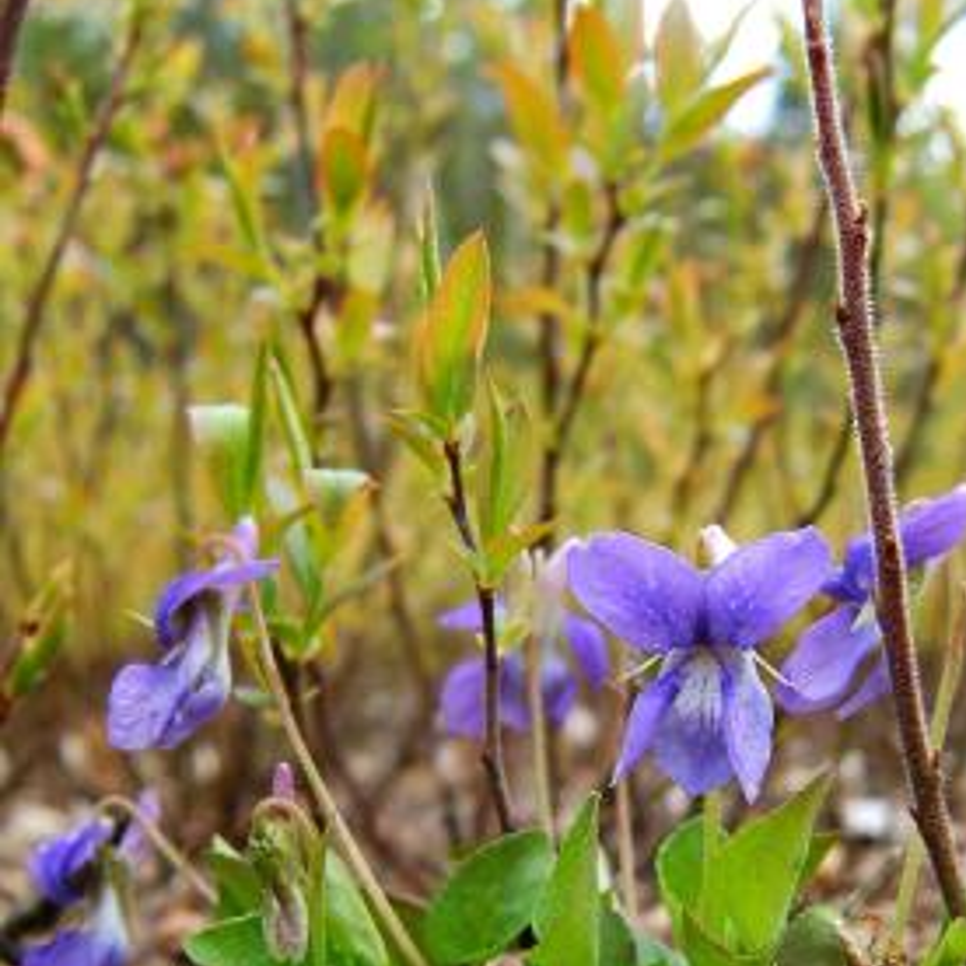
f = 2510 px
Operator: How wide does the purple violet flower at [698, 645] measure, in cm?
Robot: About 2.1 cm across.
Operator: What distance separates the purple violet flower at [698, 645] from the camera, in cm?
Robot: The depth is 21.8 cm.
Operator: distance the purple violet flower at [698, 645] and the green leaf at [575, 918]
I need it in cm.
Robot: About 2.6 cm.
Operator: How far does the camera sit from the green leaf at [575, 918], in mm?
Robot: 217 mm or so.
